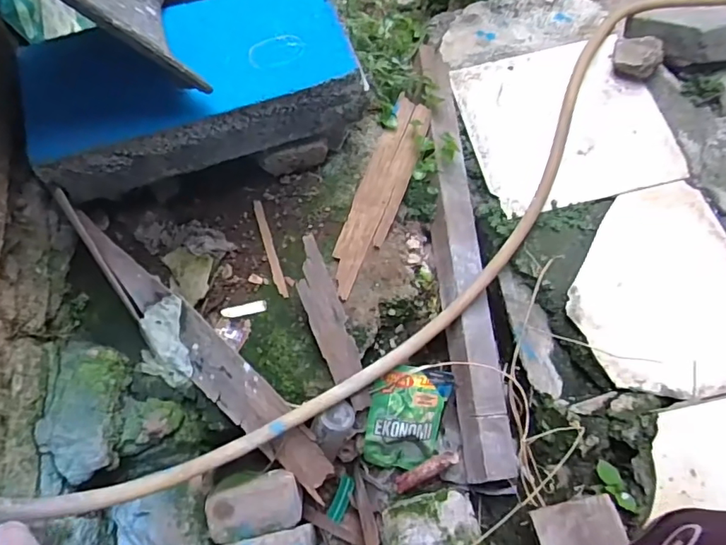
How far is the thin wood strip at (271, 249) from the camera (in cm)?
71.7
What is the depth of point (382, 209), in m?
0.728
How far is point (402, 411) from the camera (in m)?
0.680
